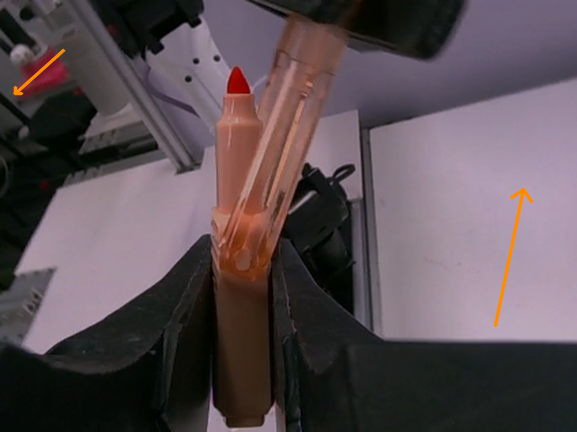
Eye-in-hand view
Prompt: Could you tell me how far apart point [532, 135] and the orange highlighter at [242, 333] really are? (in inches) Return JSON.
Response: {"estimate_in": 26.1}

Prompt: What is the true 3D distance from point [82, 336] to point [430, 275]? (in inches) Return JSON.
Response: {"estimate_in": 21.9}

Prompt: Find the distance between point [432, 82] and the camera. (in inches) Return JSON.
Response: {"estimate_in": 31.0}

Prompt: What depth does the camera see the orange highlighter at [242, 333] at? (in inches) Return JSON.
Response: {"estimate_in": 4.5}

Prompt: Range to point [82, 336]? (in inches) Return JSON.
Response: {"estimate_in": 3.1}

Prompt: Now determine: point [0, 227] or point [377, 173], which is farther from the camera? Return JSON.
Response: {"estimate": "point [0, 227]"}

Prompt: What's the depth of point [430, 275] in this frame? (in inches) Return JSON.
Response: {"estimate_in": 23.7}

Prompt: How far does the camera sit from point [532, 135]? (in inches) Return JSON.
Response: {"estimate_in": 26.8}

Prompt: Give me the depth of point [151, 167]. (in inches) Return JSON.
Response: {"estimate_in": 37.3}

